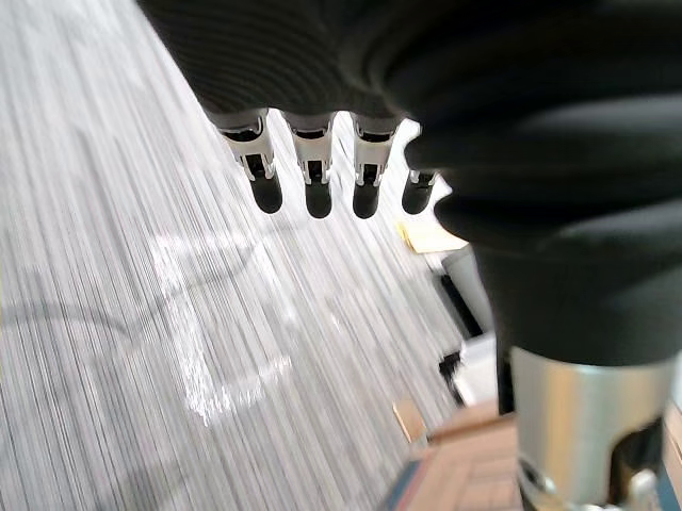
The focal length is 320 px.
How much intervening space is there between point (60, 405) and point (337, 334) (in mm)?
620

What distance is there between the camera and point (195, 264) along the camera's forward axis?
0.732 metres

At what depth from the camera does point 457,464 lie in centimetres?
80.3

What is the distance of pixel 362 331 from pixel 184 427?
1.921 ft

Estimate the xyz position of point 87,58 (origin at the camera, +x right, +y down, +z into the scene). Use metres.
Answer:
(-0.649, -0.517, 0.783)

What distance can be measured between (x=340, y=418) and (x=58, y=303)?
0.632m

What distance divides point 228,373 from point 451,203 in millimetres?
698

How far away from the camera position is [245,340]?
2.387ft

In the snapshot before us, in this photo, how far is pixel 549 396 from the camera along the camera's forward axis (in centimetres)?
6.3

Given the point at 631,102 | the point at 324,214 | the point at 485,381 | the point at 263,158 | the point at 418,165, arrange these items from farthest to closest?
the point at 485,381 > the point at 324,214 > the point at 263,158 > the point at 418,165 > the point at 631,102

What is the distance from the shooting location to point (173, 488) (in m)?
0.504

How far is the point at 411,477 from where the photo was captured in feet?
2.776

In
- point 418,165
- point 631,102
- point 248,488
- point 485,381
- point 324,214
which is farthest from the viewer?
point 485,381

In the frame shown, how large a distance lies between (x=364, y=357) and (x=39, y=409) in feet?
2.413

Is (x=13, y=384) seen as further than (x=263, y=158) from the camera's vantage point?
Yes

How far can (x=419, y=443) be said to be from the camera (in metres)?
0.986

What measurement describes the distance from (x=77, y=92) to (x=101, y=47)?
0.709 feet

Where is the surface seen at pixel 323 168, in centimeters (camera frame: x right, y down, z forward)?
(-1.3, -4.7, 15.2)

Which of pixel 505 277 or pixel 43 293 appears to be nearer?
pixel 505 277

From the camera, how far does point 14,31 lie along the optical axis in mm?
670

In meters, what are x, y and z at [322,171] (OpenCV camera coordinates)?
(-0.013, -0.046, 0.155)

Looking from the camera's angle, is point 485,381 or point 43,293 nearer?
point 43,293

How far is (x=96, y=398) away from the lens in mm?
489
